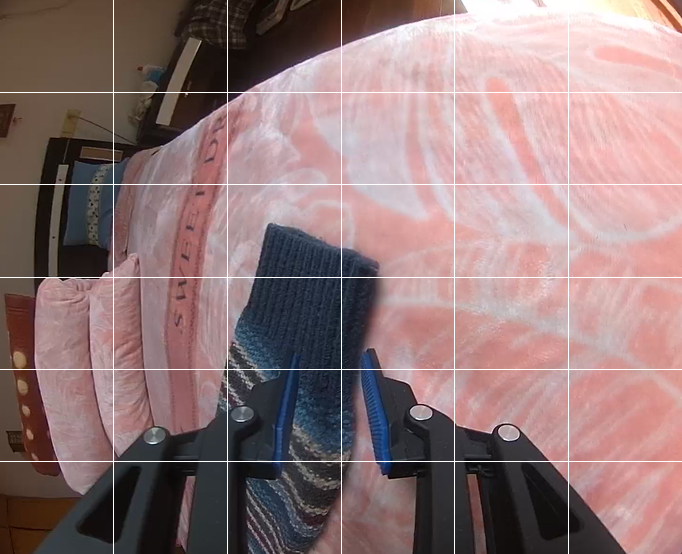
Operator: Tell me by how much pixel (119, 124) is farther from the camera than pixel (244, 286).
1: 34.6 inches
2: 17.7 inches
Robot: 1
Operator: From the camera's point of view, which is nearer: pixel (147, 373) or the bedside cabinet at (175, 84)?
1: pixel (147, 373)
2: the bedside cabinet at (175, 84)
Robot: 1
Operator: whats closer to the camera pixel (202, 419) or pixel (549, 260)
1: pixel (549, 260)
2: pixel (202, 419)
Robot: 1
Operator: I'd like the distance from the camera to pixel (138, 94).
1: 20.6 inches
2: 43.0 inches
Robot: 2
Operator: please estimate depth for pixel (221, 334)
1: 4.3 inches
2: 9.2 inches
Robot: 2
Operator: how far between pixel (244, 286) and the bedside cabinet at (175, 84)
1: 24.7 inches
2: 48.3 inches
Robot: 2
